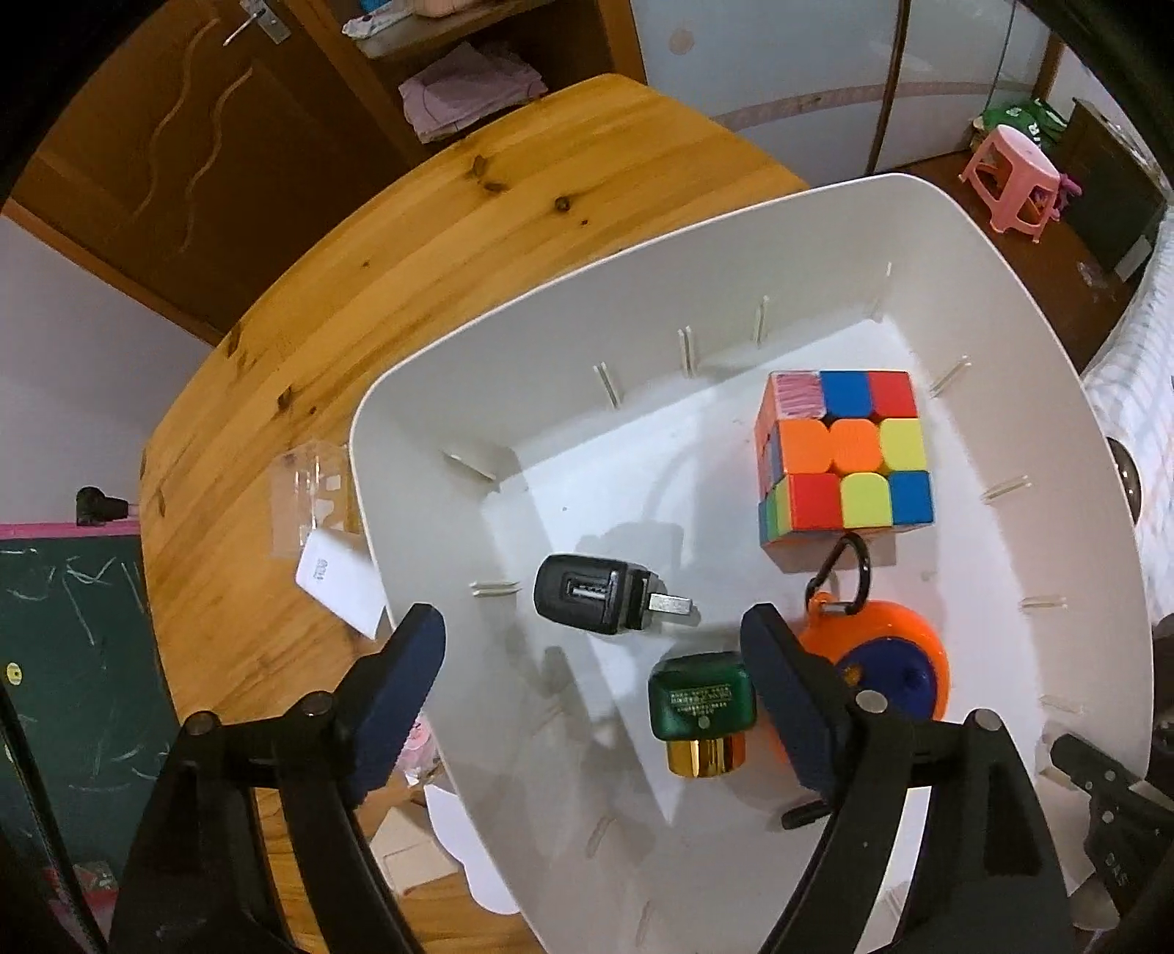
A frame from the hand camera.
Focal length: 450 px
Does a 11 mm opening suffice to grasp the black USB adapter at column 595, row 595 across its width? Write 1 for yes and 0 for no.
0

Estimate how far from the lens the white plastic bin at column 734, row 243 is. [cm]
The distance from the camera to the white plastic bin at column 734, row 243 is 13.2 cm.

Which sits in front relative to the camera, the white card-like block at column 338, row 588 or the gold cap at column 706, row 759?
Comparing the white card-like block at column 338, row 588 and the gold cap at column 706, row 759, the smaller distance from the camera belongs to the gold cap.

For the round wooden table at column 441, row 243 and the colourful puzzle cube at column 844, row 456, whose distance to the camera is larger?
Between the round wooden table at column 441, row 243 and the colourful puzzle cube at column 844, row 456, the greater distance from the camera belongs to the round wooden table.

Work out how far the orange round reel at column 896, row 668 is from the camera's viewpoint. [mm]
From where the picture was taken, the orange round reel at column 896, row 668 is about 127 mm away.

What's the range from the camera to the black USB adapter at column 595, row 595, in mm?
Looking through the camera, the black USB adapter at column 595, row 595 is about 133 mm away.

